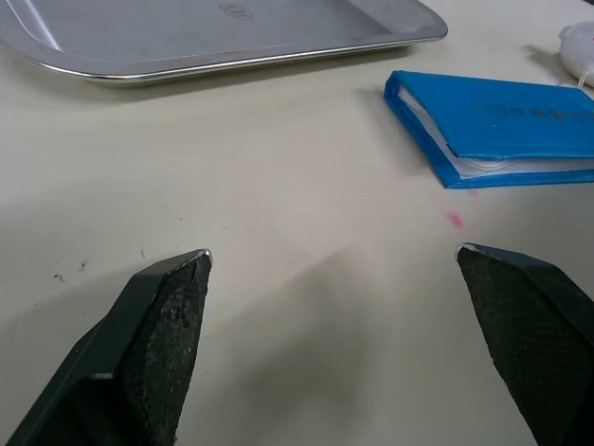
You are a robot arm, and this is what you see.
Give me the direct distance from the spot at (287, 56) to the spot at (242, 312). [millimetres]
Roughly 153 mm in a straight line.
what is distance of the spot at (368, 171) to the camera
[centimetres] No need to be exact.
Roughly 19 cm from the viewpoint.
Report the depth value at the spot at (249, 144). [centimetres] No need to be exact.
The depth is 18 cm.
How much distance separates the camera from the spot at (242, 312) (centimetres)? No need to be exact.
That's 13 cm.
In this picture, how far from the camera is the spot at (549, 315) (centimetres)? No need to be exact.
7 cm or so.
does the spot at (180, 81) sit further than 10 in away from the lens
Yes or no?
no
